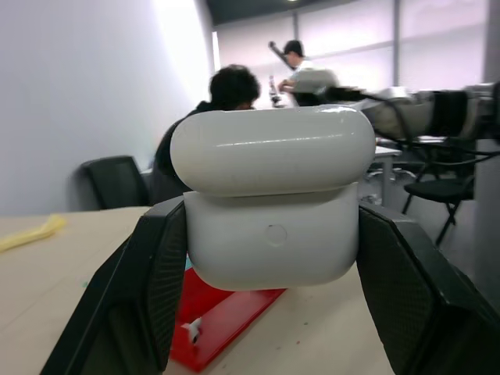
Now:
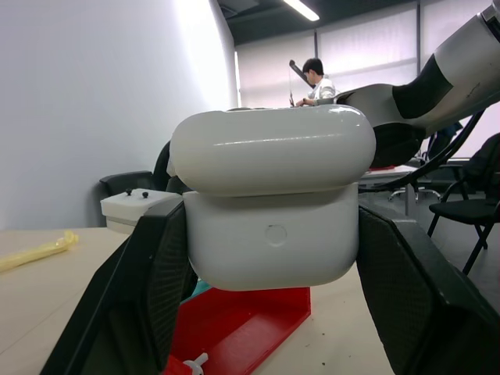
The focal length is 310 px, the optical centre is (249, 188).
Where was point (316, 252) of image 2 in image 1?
moved
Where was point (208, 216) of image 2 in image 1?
moved
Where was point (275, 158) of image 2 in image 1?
moved
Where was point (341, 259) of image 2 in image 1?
on the gripper
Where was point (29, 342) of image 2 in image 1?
[29, 318]
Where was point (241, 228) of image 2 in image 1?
moved
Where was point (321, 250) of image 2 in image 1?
moved
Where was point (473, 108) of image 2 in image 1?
moved
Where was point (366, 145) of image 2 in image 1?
on the gripper
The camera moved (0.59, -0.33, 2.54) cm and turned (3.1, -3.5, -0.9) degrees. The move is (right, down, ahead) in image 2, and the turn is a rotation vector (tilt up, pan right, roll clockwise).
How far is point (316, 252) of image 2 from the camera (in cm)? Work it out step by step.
In image 1: it moved, so can't triangulate
Depth ≈ 8.4 cm
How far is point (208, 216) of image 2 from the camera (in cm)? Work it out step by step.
In image 1: it moved, so can't triangulate
Depth ≈ 8.6 cm
